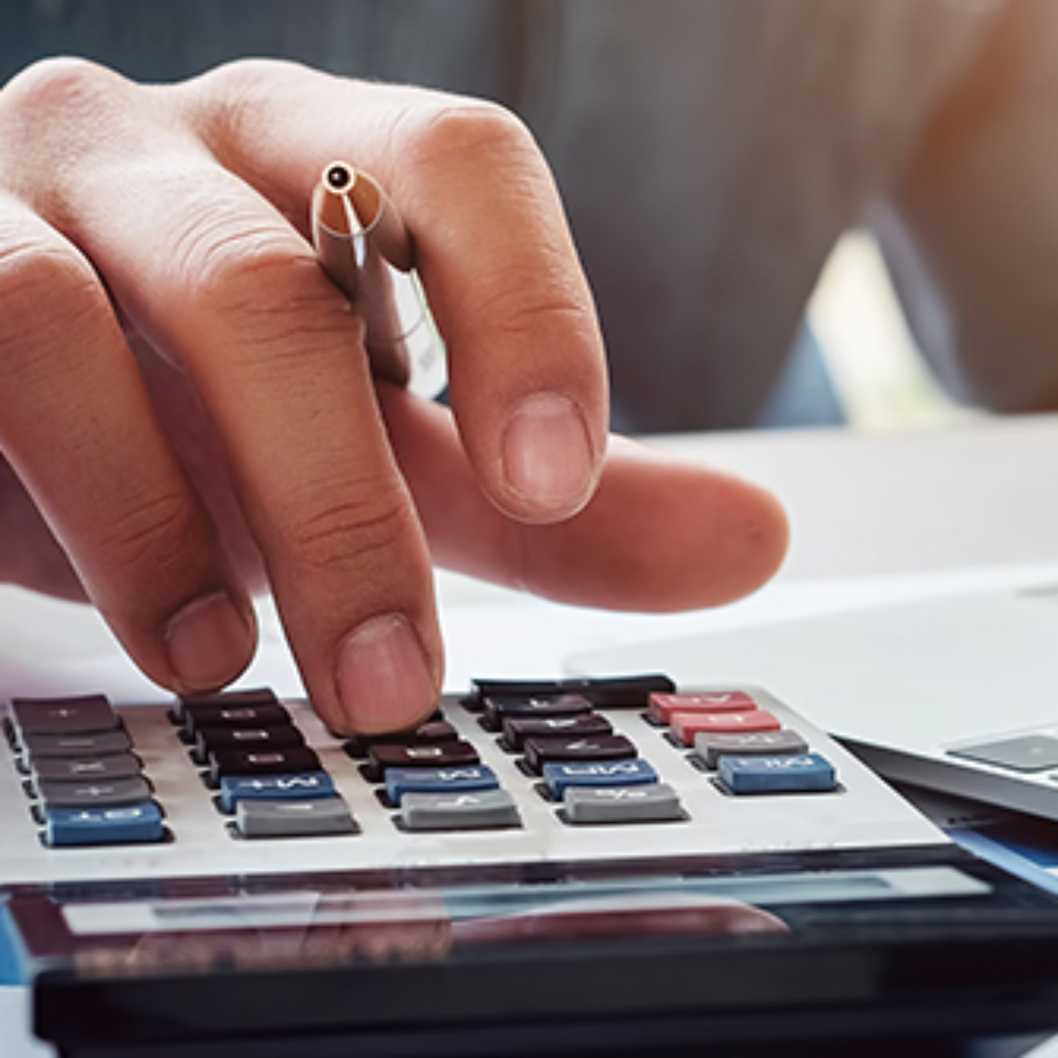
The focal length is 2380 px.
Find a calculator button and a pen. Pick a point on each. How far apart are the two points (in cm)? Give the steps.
Calculator button: pixel (575, 686), depth ≈ 36.2 cm
Pen: pixel (377, 276), depth ≈ 35.2 cm
Gap in the image plane ≈ 6.8 cm
Depth gap = 36.2 − 35.2 = 1.0 cm
Total distance = √(gap in the image plane² + depth gap²) = √(6.8² + 1.0²) = 6.9 cm
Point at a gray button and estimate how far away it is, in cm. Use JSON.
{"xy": [622, 804], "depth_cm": 30.0}
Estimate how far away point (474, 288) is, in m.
0.341
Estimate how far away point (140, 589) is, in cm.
35.3
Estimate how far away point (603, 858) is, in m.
0.286
